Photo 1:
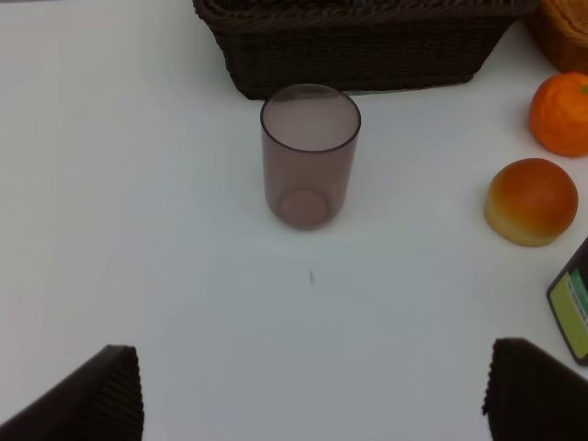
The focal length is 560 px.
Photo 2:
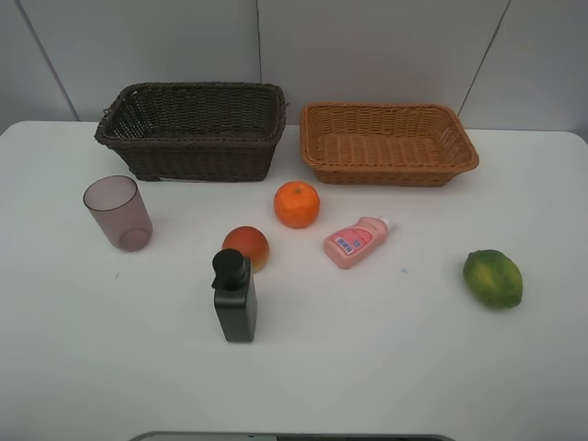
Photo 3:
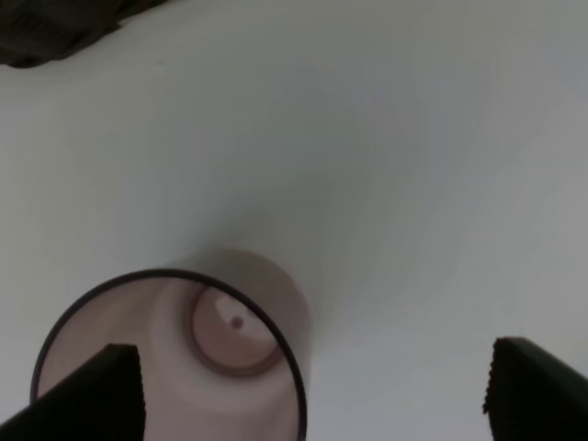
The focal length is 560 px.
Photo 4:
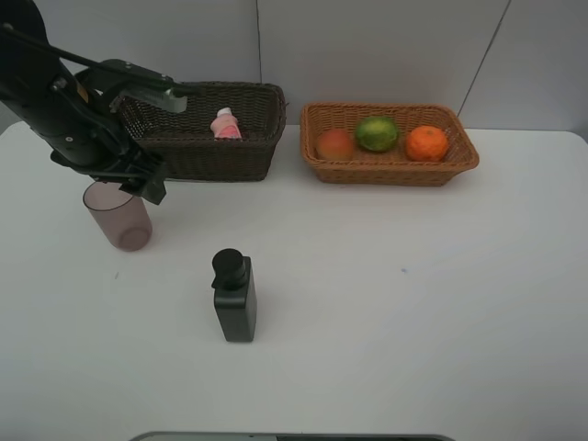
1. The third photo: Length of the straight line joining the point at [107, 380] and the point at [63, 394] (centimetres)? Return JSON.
{"value_cm": 0.9}
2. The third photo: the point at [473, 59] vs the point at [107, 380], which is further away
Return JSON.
{"value": "point at [473, 59]"}
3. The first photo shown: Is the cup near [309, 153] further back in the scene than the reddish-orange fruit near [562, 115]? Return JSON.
{"value": false}
